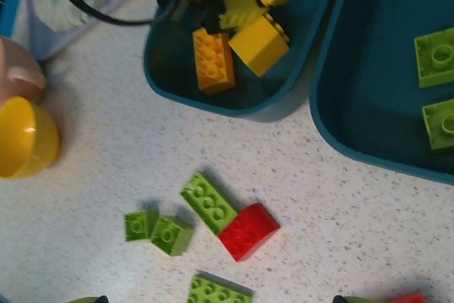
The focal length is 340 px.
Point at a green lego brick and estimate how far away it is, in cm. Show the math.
Pixel: (444, 57)
Endpoints: (438, 32), (448, 81)
Apparent size = sqrt((448 - 438)^2 + (81 - 32)^2) = 50 px
Actual size ≈ 3.5 cm
Distance from the camera = focal length * actual size / apparent size = 340 * 3.5 / 50 = 23.8 cm
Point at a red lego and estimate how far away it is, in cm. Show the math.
Pixel: (253, 226)
Endpoints: (228, 250), (268, 212)
Apparent size = sqrt((268 - 228)^2 + (250 - 212)^2) = 55 px
Actual size ≈ 5.0 cm
Distance from the camera = focal length * actual size / apparent size = 340 * 5.0 / 55 = 30.9 cm
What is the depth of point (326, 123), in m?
0.241
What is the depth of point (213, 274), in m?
0.338
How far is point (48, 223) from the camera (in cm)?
48.0
